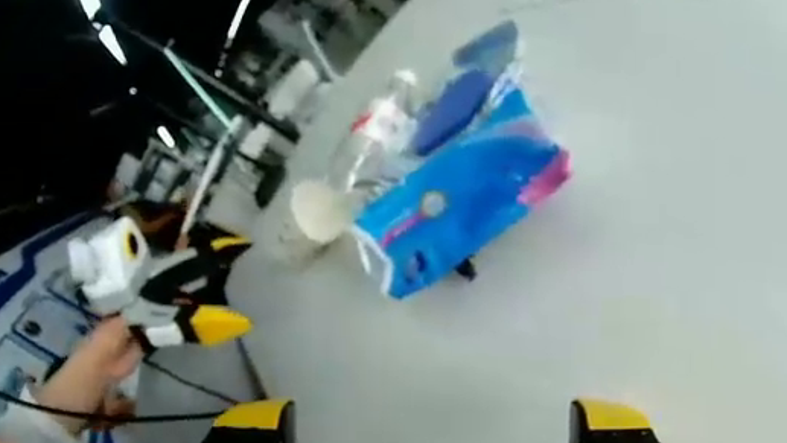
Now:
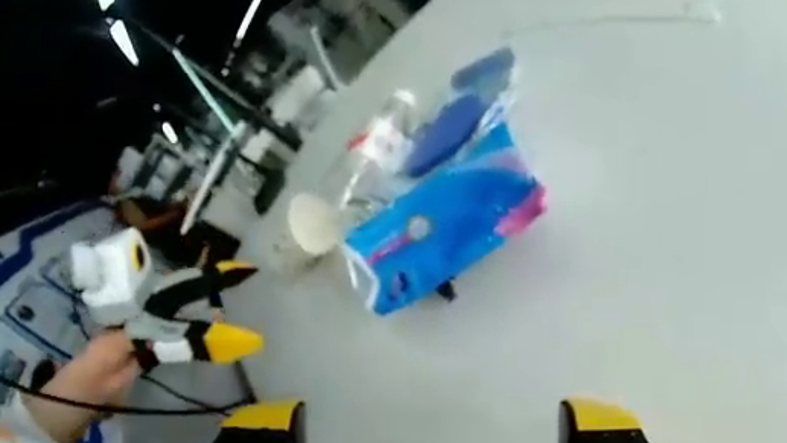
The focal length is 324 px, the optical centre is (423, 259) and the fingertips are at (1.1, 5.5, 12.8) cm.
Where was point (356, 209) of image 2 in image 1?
[363, 191]
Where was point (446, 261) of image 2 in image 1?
[466, 236]
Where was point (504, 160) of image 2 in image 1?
[520, 128]
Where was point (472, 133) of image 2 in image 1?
[482, 105]
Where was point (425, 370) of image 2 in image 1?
[446, 356]
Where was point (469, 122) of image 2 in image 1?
[478, 95]
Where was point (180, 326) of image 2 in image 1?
[170, 310]
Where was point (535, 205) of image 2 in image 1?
[559, 171]
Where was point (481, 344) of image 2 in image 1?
[506, 325]
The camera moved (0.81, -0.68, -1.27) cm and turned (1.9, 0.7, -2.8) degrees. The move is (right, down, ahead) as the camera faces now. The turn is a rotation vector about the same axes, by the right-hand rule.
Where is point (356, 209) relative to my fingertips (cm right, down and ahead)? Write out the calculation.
Same point in image 1: (363, 191)
Lens distortion: small
With the camera's turn undone = (363, 191) rotated by (-1.9, -0.7, 2.8) degrees = (362, 199)
Disparity in y = 199 - 209 = -10 px
Pixels from centre = 199 - 259 = -60 px
Depth = (focal length · move down - pixels from centre · move ahead) / disparity = (324 · (-0.68) - (-60) · (-1.27)) / (-10) = (-220.32 - 76.2) / (-10) = -296.52 / (-10) = 29.7 cm
Right of the camera ≈ -6.3 cm
Down from the camera ≈ -4.7 cm
From the fingertips = (right, down, depth) - fingertips = (-6.3, -4.7, 29.7) - (1.1, 5.5, 12.8) = (-7.4, -10.2, 16.9) cm
If I closed now, would that point be between the fingertips? no
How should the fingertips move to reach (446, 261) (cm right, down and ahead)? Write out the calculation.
Same point in image 1: (466, 236)
Lens distortion: small
With the camera's turn undone = (466, 236) rotated by (-1.9, -0.7, 2.8) degrees = (463, 249)
Disparity in x = 463 - 446 = 17 px
Pixels from centre = 463 - 423 = 40 px
Depth = (focal length · move right - pixels from centre · move ahead) / disparity = (324 · 0.81 - 40 · (-1.27)) / 17 = (262.44 - (-50.8)) / 17 = 313.24 / 17 = 18.4 cm
Right of the camera = (x - centre x) · depth / focal length = (446 - 423) · 18.4 / 324 = 1.3 cm
Down from the camera = (y - centre y) · depth / focal length = (261 - 259) · 18.4 / 324 = 0.1 cm
From the fingertips = (right, down, depth) - fingertips = (1.3, 0.1, 18.4) - (1.1, 5.5, 12.8) = (0.2, -5.4, 5.6) cm
If I closed now, would that point be between the fingertips? no
